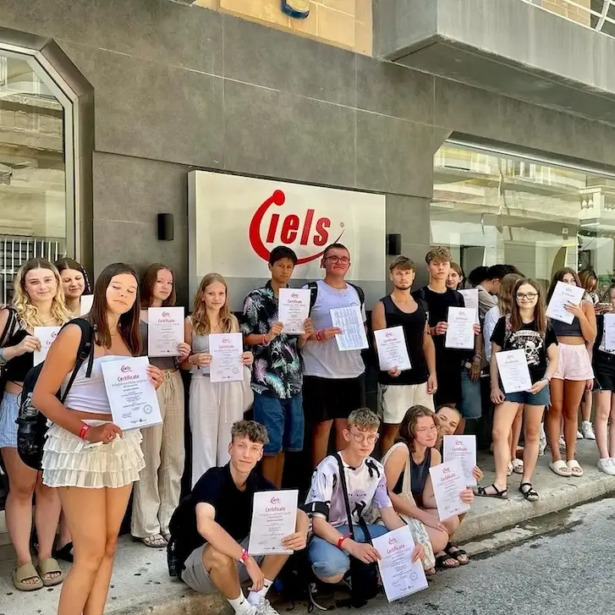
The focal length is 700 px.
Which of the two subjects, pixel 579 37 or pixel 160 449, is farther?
pixel 579 37

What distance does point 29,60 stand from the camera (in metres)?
5.19

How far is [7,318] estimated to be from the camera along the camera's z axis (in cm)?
402

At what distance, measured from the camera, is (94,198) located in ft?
17.0

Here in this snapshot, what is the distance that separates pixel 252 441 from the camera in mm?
3663

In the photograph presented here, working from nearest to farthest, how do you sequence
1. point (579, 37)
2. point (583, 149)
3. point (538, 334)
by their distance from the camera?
point (538, 334) < point (579, 37) < point (583, 149)

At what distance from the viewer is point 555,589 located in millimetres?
4462

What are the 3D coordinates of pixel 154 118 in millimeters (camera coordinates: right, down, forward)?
(-1202, -1481, 5492)

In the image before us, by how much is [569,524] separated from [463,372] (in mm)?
1656

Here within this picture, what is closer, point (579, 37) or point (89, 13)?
point (89, 13)

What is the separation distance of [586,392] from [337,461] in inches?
196

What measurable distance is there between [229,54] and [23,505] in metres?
3.94

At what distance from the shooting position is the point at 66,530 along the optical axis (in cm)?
445

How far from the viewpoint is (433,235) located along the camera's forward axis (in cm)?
800

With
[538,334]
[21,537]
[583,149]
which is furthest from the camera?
[583,149]

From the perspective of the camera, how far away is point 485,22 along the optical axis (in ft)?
22.6

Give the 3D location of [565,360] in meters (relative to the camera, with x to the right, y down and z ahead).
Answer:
(2.46, 0.51, 6.69)

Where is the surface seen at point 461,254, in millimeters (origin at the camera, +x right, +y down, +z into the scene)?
(1851, -640, 8430)

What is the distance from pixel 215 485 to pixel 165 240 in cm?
242

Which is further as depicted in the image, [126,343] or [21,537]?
[21,537]

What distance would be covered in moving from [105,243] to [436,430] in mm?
2776

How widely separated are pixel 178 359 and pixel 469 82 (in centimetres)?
487

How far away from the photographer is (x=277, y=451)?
5253 millimetres
